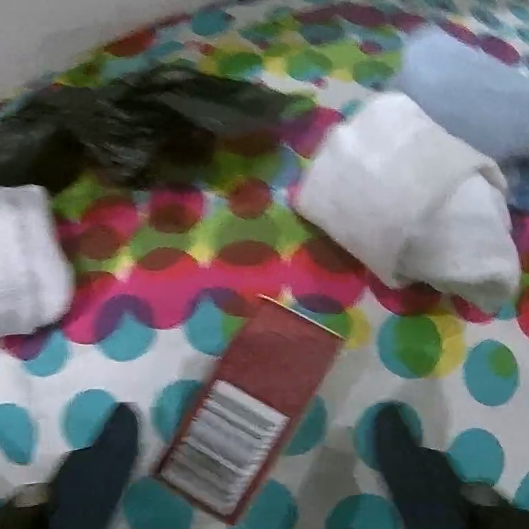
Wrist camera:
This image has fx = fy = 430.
- Would it be a mistake to describe the light blue sock at <487, 103> as being to the right of the small white sock at <1, 261> in this photo?
- no
- In a 1x2 grid whose cells are indexed by decreasing x, which cell contains the small white sock at <1, 261>, column 0 or column 1?
- column 1
- If the photo is rotated 90 degrees clockwise, which ends up farther left: the rolled white sock at <411, 199> or the light blue sock at <487, 103>?
- the rolled white sock
- With y growing downward, would a filter keeping objects whose y is smaller than the y of the light blue sock at <487, 103> keep the rolled white sock at <411, 199>?
- no
